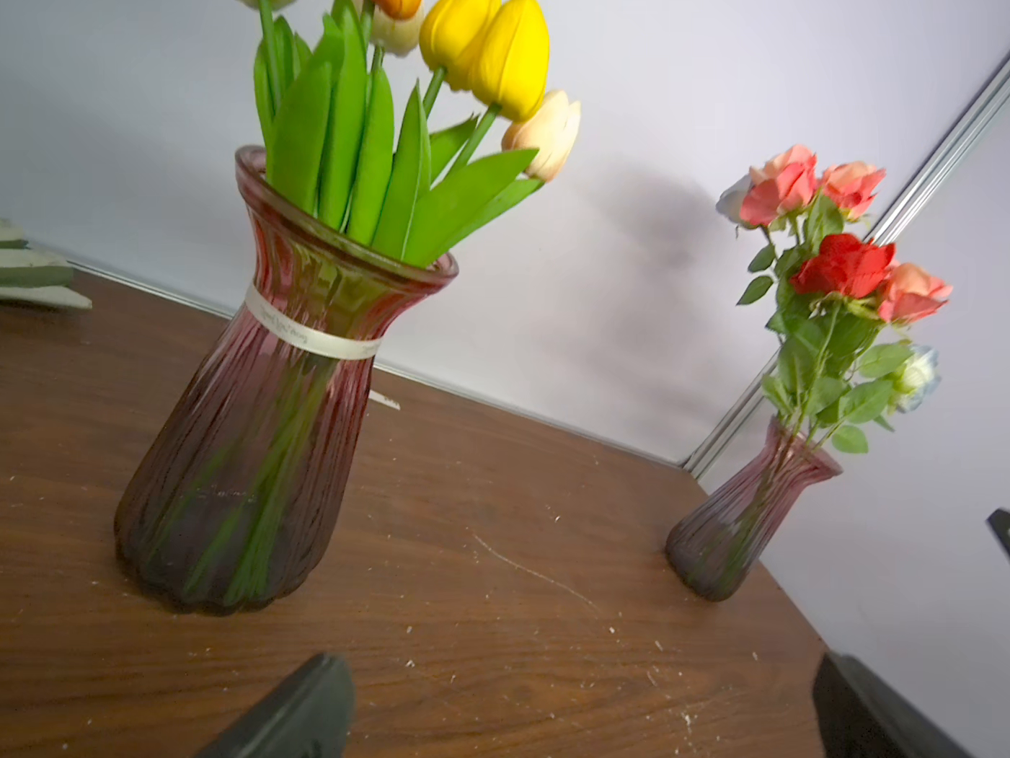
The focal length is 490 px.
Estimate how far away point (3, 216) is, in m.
0.41
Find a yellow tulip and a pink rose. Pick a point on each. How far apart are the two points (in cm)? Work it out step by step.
Yellow tulip: pixel (507, 76), depth ≈ 21.1 cm
Pink rose: pixel (848, 182), depth ≈ 48.7 cm
Offset across the image ≈ 31.0 cm
Depth offset = 48.7 − 21.1 = 27.6 cm
Distance = √(offset across the image² + depth offset²) = √(31.0² + 27.6²) = 41.5 cm
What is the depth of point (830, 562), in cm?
80.1
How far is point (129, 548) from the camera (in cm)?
24.2
